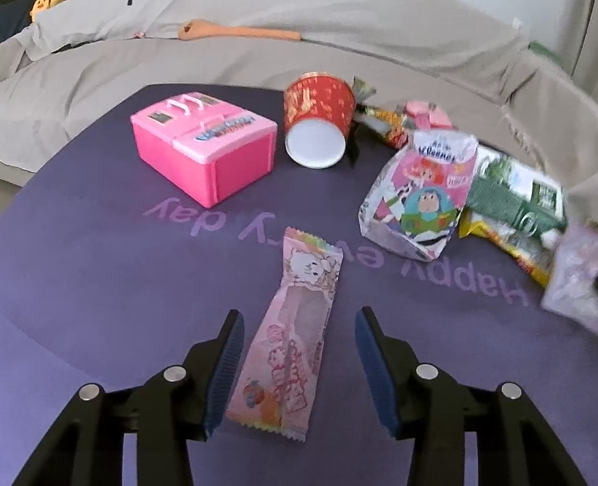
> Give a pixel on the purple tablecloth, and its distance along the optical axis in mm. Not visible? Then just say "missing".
<108, 276>, 155 mm
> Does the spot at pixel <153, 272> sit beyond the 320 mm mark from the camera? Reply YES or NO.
NO
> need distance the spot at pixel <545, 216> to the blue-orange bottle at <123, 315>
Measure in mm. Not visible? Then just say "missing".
missing
